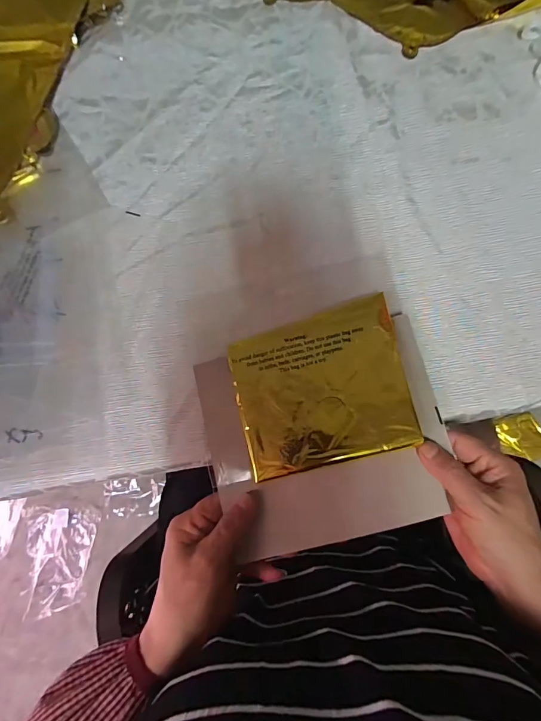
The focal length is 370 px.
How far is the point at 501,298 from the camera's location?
338 millimetres

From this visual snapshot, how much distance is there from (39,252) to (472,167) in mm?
425

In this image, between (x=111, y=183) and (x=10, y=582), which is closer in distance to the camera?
(x=111, y=183)

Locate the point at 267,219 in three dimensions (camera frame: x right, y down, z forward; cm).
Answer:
(-0.3, -13.5, 35.8)

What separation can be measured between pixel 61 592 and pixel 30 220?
3.414ft

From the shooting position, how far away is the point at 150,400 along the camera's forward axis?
32.6 centimetres

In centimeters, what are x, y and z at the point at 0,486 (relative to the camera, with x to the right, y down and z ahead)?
(-22.5, 10.5, 31.0)

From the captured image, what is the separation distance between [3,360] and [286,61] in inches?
15.88

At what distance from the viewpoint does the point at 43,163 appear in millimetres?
364

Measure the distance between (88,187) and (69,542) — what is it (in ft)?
3.247

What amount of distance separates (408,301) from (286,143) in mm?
200

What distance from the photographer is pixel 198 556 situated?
271 mm

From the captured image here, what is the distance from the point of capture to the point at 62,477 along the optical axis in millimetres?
314

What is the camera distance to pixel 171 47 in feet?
1.256

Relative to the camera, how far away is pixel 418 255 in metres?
0.349

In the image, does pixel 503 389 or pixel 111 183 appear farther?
pixel 111 183

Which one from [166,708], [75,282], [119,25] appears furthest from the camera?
[119,25]

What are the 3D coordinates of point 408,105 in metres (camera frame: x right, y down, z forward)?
(0.139, -0.257, 0.374)

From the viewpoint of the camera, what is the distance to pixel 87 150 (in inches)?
14.54

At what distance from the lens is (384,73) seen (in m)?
0.375

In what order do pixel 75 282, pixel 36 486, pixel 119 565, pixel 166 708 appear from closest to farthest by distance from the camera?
1. pixel 166 708
2. pixel 36 486
3. pixel 75 282
4. pixel 119 565

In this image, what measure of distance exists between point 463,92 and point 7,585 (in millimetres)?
1436
